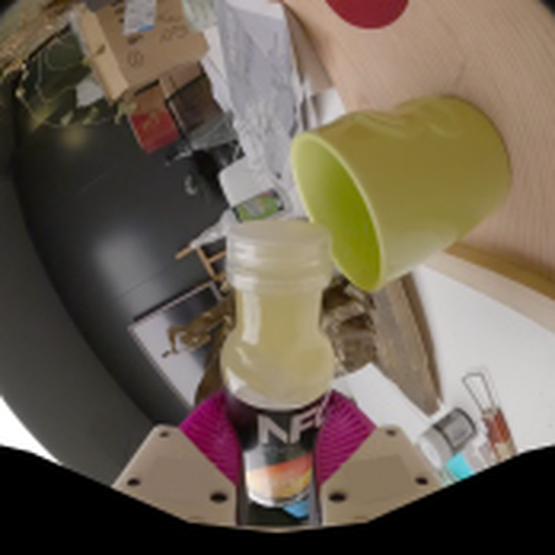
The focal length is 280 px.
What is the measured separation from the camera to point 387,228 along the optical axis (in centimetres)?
8.8

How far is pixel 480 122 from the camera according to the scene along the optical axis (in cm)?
8.9

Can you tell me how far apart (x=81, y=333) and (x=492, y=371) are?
3.002 metres

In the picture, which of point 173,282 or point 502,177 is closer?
point 502,177

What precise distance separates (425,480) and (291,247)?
8.9 centimetres

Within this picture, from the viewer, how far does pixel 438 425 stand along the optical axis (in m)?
0.255

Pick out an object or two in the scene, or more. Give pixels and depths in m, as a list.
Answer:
- translucent pale-yellow plastic bottle (275,307): 0.089 m
- lime-green plastic cup (400,186): 0.085 m

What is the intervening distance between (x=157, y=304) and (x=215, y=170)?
4.110 ft

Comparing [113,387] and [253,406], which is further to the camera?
[113,387]

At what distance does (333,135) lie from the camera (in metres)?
0.091

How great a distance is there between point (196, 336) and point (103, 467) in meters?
1.999

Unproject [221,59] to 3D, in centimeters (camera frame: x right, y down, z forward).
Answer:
(-12.3, -47.7, 45.6)

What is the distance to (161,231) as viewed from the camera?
2.157m

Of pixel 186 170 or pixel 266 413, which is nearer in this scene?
pixel 266 413

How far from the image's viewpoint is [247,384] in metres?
0.096

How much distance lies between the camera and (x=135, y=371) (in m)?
2.419

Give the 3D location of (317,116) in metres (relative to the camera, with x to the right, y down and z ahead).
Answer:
(0.044, -0.179, 0.270)

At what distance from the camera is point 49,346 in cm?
167.3
